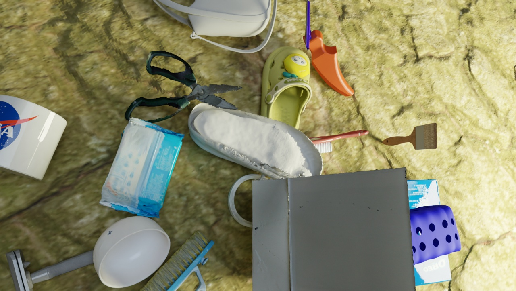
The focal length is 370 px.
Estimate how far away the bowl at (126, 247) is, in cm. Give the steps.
Edge pixels: (93, 251), (169, 251)
True span ~ 11.0 cm
Apparent span = 169 - 93 = 76 px
Distance from the camera = focal length * true span / apparent span = 370 * 11.0 / 76 = 53.6 cm
